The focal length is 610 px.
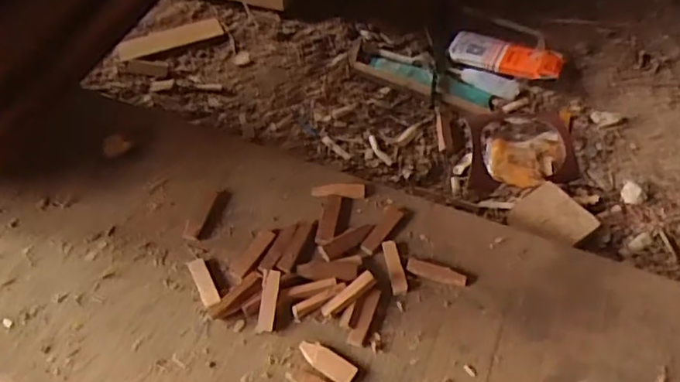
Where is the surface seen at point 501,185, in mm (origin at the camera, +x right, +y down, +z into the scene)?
(161, -6, 611)

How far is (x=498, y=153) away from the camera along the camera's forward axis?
630 millimetres

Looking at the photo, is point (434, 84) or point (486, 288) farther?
point (434, 84)

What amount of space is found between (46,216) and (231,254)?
0.562 ft

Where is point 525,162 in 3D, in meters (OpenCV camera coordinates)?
(0.189, -0.029, 0.624)

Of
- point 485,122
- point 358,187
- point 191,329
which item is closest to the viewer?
point 191,329

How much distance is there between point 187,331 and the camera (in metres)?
0.47

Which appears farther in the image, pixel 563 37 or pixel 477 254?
pixel 563 37

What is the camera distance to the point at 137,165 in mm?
566

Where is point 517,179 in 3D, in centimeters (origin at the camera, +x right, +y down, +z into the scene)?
(17.7, -1.1, 61.2)

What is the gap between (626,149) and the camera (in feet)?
2.09

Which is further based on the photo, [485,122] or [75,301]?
[485,122]

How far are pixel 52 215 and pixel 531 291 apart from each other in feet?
1.36

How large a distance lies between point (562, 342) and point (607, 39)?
0.42 metres

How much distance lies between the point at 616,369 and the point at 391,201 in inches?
8.68

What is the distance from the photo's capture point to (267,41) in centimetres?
70.7

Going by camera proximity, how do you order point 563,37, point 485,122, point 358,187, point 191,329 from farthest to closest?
1. point 563,37
2. point 485,122
3. point 358,187
4. point 191,329

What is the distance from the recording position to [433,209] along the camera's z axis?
541 millimetres

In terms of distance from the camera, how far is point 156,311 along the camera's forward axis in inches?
19.14

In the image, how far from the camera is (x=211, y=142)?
1.939 feet

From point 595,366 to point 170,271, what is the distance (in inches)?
13.43

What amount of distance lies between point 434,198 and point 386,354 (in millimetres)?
188

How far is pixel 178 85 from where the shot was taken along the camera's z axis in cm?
66.7
